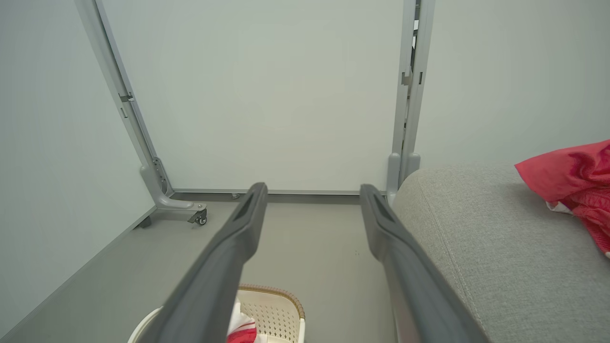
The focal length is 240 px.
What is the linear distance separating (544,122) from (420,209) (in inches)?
25.54

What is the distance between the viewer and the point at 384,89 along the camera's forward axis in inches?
29.08

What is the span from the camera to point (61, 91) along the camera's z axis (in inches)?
24.10

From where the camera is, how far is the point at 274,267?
0.724 metres

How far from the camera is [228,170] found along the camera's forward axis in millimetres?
972

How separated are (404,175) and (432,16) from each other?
49.2 centimetres

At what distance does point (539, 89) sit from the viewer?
2.156 ft

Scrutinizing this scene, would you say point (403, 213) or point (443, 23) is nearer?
point (403, 213)

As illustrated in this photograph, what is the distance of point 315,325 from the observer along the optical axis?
557 mm

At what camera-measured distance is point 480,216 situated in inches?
13.10

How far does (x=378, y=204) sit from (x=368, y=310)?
0.600m

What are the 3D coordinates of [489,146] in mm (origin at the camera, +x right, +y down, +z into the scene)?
(614, -78, 757)

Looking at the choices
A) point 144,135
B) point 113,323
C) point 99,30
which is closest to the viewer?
point 113,323

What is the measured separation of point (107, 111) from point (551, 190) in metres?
1.077

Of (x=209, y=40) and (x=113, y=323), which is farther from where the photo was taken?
(x=209, y=40)

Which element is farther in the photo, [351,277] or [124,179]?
[124,179]

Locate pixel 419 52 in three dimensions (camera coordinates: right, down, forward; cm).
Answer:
(34.1, -34.8, 68.0)

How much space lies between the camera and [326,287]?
2.120ft

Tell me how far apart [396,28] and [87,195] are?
3.417 feet

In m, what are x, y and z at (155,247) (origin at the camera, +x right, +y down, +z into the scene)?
(-0.549, 0.287, 0.857)

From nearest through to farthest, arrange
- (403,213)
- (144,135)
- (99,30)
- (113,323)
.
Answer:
1. (403,213)
2. (113,323)
3. (99,30)
4. (144,135)

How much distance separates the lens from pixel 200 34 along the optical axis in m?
0.746

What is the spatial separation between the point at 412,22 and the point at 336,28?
0.214 meters
